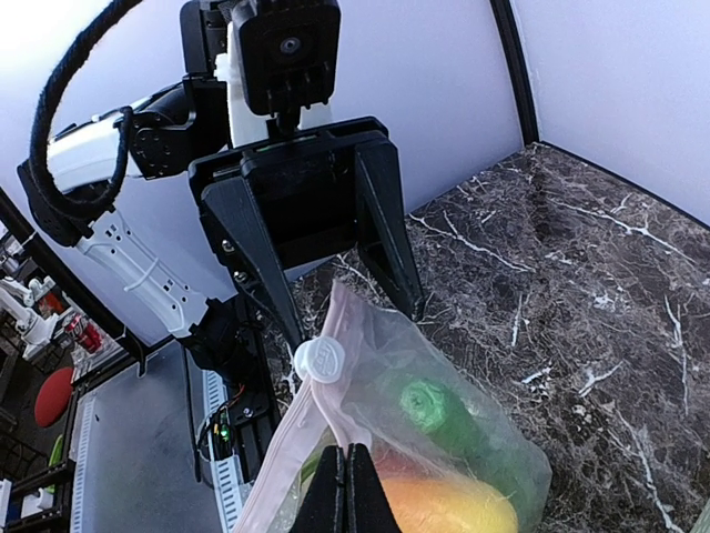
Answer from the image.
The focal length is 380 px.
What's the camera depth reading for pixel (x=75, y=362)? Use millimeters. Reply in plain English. The range from the camera to pixel (x=75, y=362) is 819 millimetres.
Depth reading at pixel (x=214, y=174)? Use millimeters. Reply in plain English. The range from the camera to pixel (x=214, y=174) is 169 millimetres.
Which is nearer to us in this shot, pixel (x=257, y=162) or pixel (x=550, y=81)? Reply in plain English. Out of pixel (x=257, y=162) and pixel (x=550, y=81), closest to the camera is pixel (x=257, y=162).
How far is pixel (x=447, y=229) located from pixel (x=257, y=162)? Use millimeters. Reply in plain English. Straight-line distance, pixel (x=447, y=229) to pixel (x=257, y=162): 538 millimetres.
